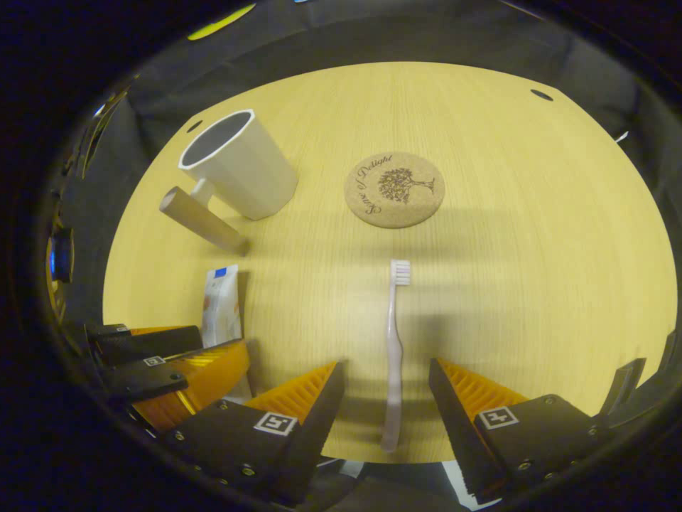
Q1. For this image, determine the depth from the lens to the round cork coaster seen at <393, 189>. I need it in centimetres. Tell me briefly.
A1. I'd say 18.4 centimetres.

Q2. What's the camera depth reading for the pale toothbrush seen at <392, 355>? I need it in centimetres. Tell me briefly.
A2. Close to 14.2 centimetres.

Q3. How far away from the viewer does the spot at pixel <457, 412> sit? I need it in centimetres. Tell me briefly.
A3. The spot at pixel <457, 412> sits about 6.8 centimetres away.

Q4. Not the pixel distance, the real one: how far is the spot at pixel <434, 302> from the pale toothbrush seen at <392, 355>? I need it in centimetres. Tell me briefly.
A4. I'd say 5.3 centimetres.

